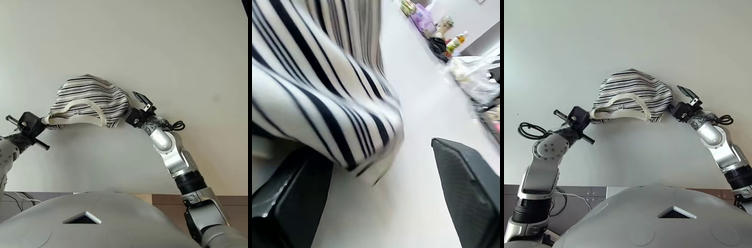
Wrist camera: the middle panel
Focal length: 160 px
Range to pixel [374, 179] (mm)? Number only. 95
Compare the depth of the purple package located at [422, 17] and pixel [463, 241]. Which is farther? purple package located at [422, 17]
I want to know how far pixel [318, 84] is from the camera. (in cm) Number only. 7.7
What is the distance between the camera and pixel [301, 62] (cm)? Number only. 7.5
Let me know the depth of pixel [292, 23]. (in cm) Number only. 7.3
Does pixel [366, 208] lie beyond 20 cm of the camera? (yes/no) no
